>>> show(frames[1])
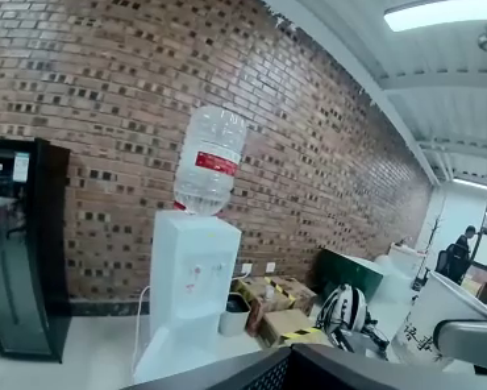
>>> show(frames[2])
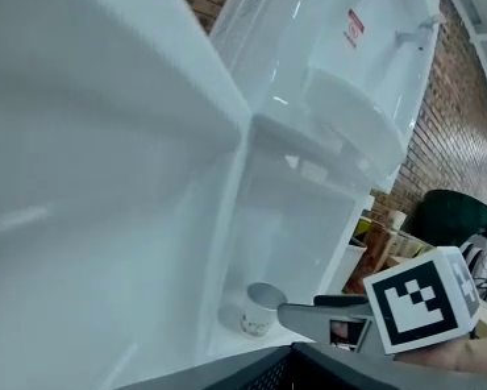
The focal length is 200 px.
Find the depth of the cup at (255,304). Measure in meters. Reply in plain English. Around 0.28 meters.
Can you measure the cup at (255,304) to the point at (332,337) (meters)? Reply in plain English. Around 0.15 meters.
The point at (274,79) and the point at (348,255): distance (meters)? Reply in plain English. Straight line: 0.58 meters.
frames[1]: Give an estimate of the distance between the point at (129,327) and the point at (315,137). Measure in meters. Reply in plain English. Around 1.96 meters, point to point.
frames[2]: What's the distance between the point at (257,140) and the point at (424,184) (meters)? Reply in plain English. ~1.64 meters
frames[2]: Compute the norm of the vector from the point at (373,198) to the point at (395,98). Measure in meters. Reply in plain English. Somewhere around 0.93 meters.
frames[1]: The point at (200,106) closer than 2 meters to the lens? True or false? True.
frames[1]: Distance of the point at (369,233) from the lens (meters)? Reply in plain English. Approximately 2.30 meters.
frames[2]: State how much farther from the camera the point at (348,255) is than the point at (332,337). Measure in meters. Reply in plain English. Something like 0.40 meters.
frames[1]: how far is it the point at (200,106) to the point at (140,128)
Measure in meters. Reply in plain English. They're about 0.37 meters apart.
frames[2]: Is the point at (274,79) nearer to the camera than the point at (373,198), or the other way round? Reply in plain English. The point at (274,79) is closer.
